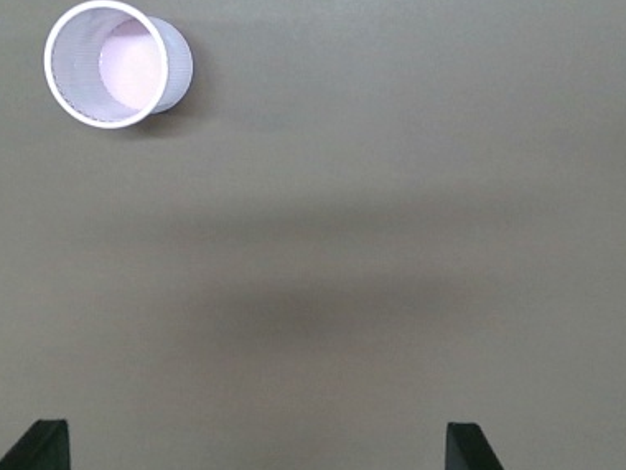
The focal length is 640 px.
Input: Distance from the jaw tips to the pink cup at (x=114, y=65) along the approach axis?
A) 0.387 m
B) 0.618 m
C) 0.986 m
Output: A
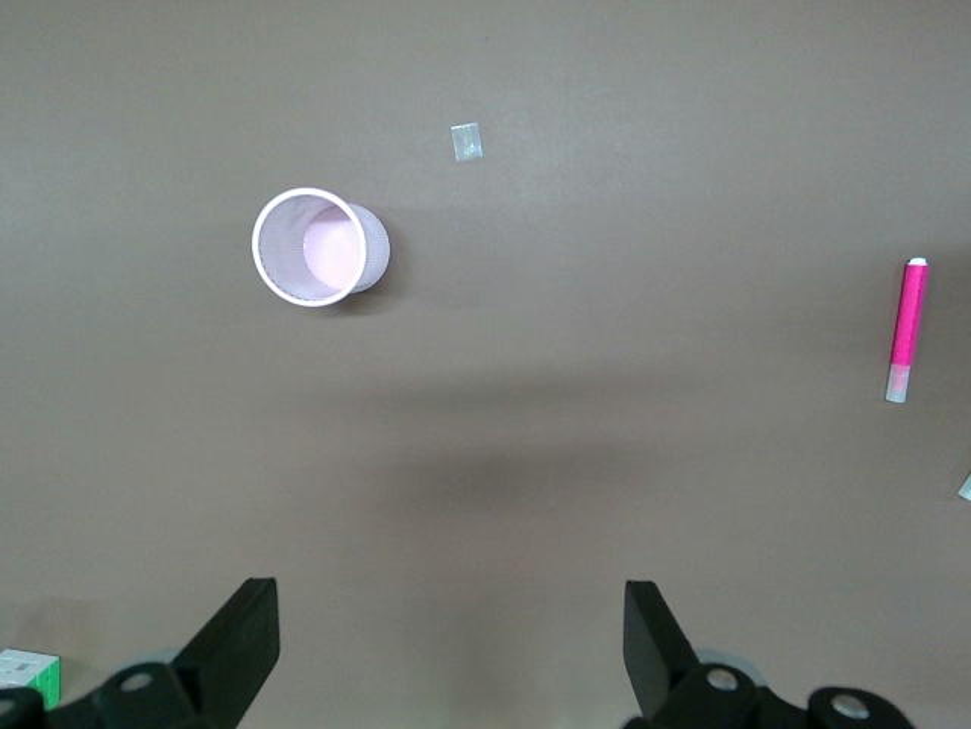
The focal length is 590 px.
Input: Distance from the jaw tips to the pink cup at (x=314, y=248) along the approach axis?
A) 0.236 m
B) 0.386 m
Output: B
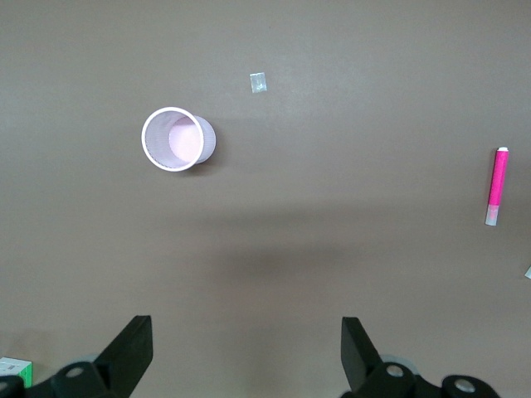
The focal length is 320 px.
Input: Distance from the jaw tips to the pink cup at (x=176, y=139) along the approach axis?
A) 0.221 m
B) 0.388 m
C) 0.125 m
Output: B
